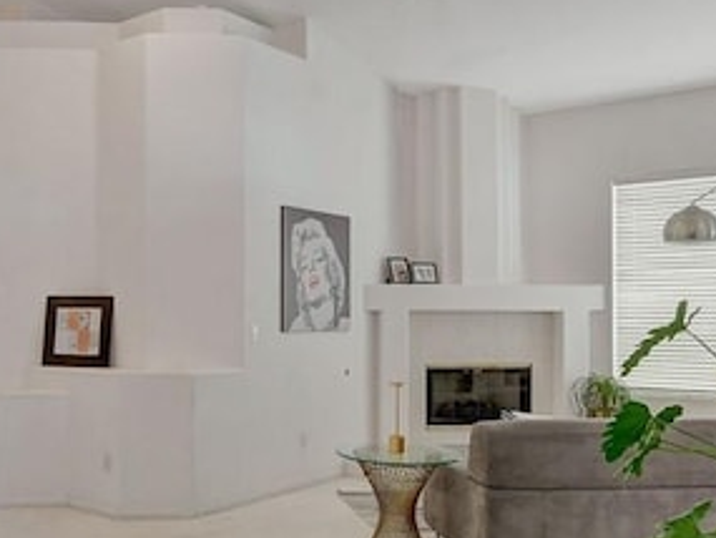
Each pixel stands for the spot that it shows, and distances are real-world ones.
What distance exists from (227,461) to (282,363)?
0.78m

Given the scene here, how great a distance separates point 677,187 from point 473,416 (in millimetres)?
2443

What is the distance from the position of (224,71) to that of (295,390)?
213cm

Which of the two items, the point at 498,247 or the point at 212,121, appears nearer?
the point at 212,121

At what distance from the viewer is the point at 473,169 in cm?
718

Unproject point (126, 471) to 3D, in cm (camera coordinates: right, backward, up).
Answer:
(-136, -482, -120)

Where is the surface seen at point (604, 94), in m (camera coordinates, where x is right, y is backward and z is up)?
(1.93, -7.37, 1.40)

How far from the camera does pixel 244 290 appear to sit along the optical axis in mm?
5255

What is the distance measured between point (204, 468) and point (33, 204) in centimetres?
201

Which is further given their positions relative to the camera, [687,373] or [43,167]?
[687,373]

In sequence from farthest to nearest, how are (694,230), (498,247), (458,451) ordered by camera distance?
(498,247)
(694,230)
(458,451)

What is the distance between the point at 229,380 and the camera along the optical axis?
5.13m

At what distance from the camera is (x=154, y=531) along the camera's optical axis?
452 centimetres

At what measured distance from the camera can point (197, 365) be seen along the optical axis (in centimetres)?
511

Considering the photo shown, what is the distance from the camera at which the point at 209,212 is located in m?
5.20

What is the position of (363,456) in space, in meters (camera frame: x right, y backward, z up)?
(0.01, -3.92, -0.86)

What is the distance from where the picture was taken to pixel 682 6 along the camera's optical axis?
5642 mm

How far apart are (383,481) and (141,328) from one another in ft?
6.33

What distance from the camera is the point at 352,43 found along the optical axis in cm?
629

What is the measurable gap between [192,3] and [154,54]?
681 millimetres

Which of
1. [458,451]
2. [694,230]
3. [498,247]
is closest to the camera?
[458,451]

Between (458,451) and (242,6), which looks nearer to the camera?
(458,451)

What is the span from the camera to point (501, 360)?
6.92 m
